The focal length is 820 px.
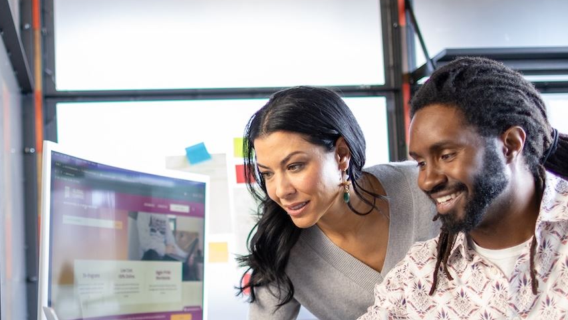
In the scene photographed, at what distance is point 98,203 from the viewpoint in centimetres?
161

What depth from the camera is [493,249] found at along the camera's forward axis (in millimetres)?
1427

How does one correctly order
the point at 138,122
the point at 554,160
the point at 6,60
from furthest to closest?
the point at 138,122, the point at 6,60, the point at 554,160

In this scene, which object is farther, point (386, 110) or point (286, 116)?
point (386, 110)

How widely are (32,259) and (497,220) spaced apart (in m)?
2.02

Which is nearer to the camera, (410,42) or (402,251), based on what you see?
(402,251)

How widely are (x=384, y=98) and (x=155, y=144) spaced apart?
0.94 m

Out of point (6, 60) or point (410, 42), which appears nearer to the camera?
point (6, 60)

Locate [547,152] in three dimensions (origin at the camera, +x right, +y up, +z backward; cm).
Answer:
(44, 1, -151)

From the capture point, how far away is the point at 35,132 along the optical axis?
9.77 ft

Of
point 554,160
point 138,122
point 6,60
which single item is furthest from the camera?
point 138,122

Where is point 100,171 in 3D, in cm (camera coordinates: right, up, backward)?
(-36, -2, -161)

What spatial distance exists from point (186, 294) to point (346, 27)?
184cm

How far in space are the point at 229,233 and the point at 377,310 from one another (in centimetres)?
180

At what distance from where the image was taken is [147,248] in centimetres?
178

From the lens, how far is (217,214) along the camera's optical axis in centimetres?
325

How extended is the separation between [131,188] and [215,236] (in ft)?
4.96

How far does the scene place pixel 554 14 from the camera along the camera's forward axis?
3.64m

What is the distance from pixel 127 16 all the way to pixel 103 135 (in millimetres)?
485

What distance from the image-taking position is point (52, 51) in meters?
3.12

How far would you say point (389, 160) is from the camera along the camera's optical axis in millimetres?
3396

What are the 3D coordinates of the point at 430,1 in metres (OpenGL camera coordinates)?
(0.58, 0.64, -3.55)

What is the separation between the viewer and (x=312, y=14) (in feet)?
11.2
